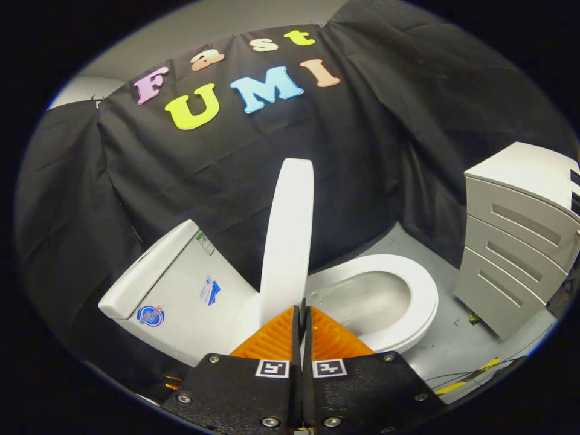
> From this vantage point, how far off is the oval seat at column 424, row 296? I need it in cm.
Roughly 30 centimetres.
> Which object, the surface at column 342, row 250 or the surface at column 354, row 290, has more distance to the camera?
The surface at column 342, row 250.
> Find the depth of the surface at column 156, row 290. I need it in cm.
Roughly 24 centimetres.
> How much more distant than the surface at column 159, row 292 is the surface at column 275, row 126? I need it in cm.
Roughly 72 centimetres.
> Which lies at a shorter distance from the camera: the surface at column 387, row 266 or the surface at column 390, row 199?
The surface at column 387, row 266.
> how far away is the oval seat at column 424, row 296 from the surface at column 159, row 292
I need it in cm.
Roughly 49 centimetres.
